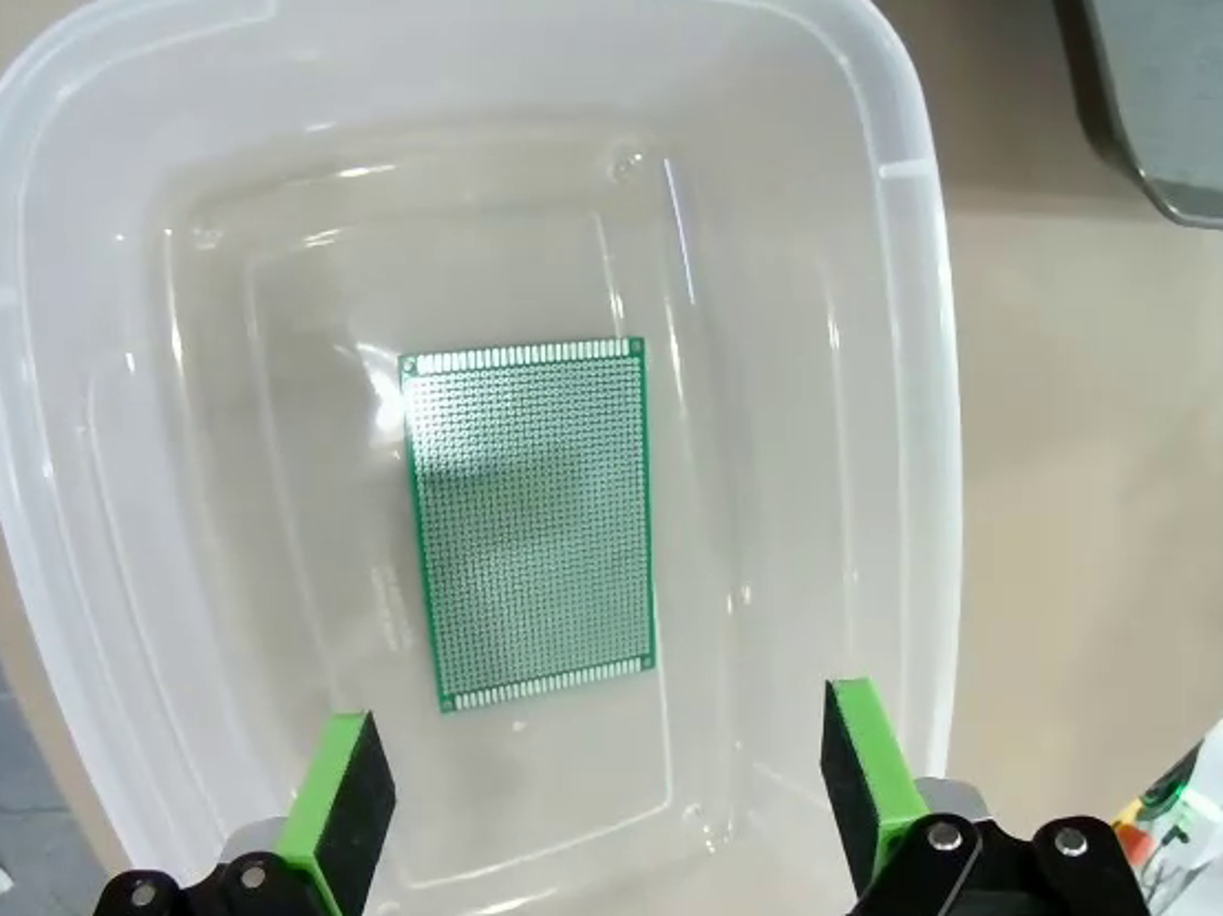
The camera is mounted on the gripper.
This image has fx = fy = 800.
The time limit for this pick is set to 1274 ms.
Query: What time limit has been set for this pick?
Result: The time limit is set to 1274 ms.
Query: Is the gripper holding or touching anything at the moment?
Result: The gripper isn't holding anything; there is nothing between its fingers.
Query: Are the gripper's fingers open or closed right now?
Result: The gripper is open, with its two fingers spread wide apart.
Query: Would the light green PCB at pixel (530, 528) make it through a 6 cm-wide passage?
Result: No.
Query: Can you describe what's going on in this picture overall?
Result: A gripper with green and black fingers is positioned over a translucent plastic bin that has a green perforated circuit board lying on its bottom. The bin rests on a beige surface, with part of a grey metal container at the top right and a colourful item at the lower right edge.
